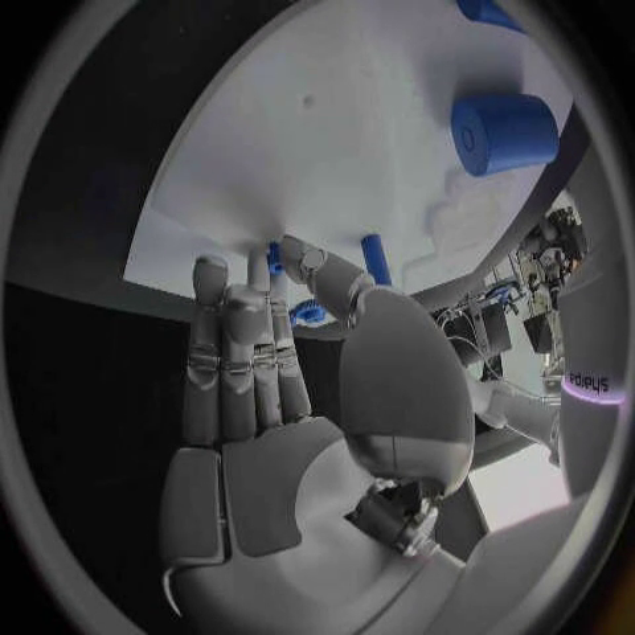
depth of the spot at pixel (x=418, y=229)
~14.5 centimetres.

What's the length of the vector from the spot at pixel (x=398, y=252) to the spot at pixel (x=425, y=266)?
~6.8 centimetres.

Looking at this photo, what's the depth of the spot at pixel (x=425, y=266)?
~21.1 centimetres.

Which is nearer to us in this shot, the spot at pixel (x=373, y=262) or the spot at pixel (x=398, y=252)?
The spot at pixel (x=373, y=262).

How far away from the viewer does the spot at pixel (x=363, y=211) sit?
~11.1 centimetres.

From where this photo was taken, how far away is the spot at pixel (x=167, y=208)?
~7.6 centimetres.

Range to the spot at pixel (x=273, y=222)?
~10.7 centimetres.

